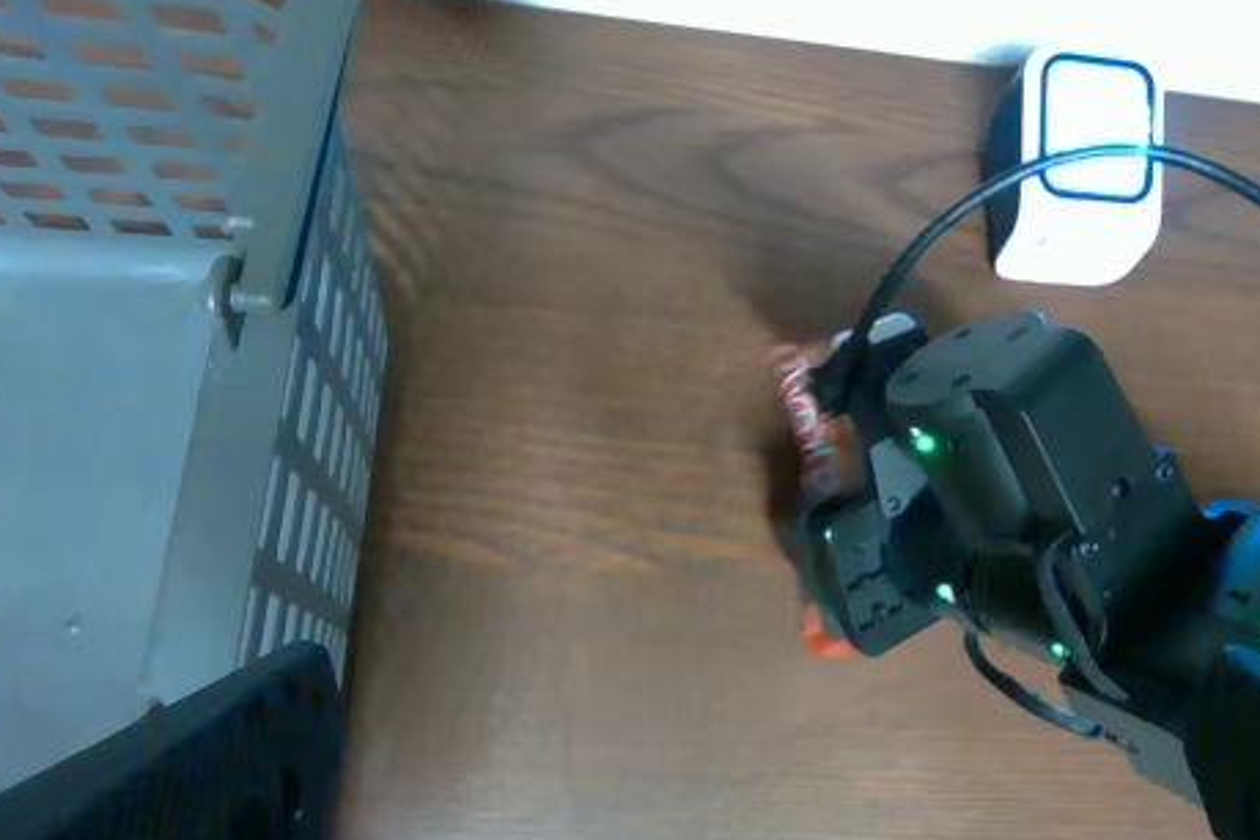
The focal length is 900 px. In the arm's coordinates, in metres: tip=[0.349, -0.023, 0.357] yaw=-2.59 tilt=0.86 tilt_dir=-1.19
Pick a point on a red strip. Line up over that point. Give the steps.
Red strip: pixel (808, 443)
Where the gripper would land: (607, 734)
Gap right in the image ≈ 0.081 m
Gap up in the image ≈ 0.125 m
Image right, in the arm's axes = (cos(yaw), sin(yaw)) = (cos(-2.59), sin(-2.59)) = (-0.852, -0.524)
Image up, in the arm's axes = (-sin(yaw), cos(yaw)) = (0.524, -0.852)
Move = gap right × image right + gap up × image up = 0.081 × (-0.852, -0.524) + 0.125 × (0.524, -0.852) = (-0.004, -0.149) m
New position = tip + move = (0.349, -0.023) + (-0.004, -0.149) = (0.345, -0.172) m
Distance to move = √((-0.004)² + (-0.149)²) = 0.149 m
Lined up before the move (within 0.02 m)? 0.149 ≥ 0.02, so no
